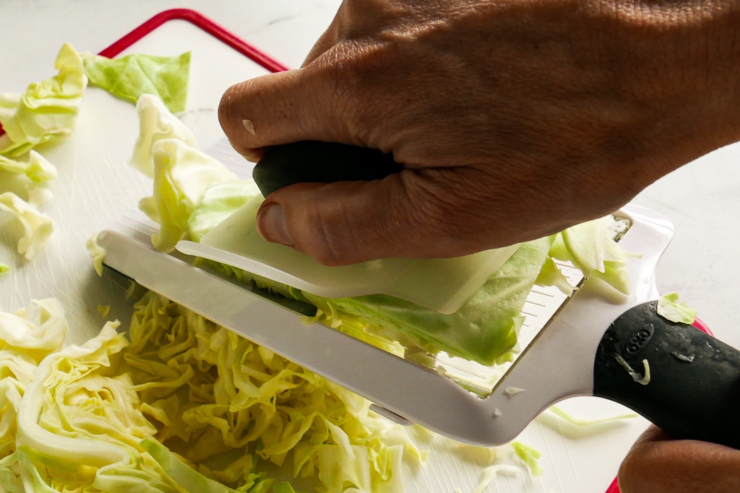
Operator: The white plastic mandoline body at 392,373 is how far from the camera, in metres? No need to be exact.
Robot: It's about 0.44 m away.
